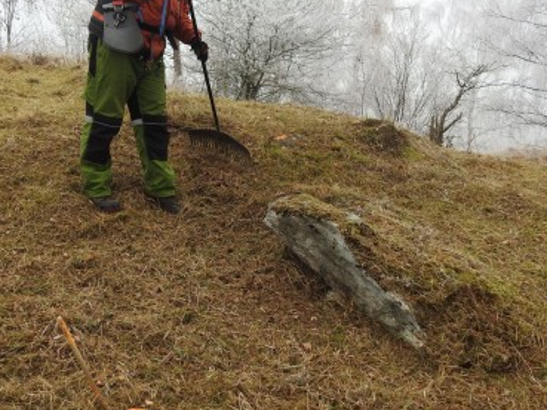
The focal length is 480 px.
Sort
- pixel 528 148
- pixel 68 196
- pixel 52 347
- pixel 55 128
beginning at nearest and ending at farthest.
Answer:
pixel 52 347, pixel 68 196, pixel 55 128, pixel 528 148

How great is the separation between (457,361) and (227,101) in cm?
425

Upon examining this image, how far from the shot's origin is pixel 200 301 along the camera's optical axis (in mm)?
2448

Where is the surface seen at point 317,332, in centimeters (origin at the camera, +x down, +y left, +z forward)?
(59, -20, 236)

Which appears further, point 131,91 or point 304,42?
point 304,42

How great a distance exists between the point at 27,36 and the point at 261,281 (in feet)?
49.5

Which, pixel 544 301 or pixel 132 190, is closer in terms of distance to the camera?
pixel 544 301

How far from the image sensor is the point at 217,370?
2.04m

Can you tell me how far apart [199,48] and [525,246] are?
258 cm

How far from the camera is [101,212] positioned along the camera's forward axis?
2.98 meters

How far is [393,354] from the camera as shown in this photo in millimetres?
2279

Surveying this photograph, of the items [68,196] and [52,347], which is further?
[68,196]

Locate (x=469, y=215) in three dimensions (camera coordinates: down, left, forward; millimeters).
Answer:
(61, -1419, 3740)

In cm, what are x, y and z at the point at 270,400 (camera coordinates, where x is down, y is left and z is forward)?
(74, 2, 195)

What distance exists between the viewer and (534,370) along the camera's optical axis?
7.47 feet

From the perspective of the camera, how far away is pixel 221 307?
2.43 meters

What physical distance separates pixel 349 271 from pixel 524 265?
128 centimetres

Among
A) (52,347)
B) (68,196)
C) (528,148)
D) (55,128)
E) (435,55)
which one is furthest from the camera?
(435,55)

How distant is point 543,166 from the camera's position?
5701mm

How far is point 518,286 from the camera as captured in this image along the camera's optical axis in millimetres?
2817

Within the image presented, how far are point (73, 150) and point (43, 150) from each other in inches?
8.5

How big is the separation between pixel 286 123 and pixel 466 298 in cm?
279

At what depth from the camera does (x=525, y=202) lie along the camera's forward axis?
4029 mm
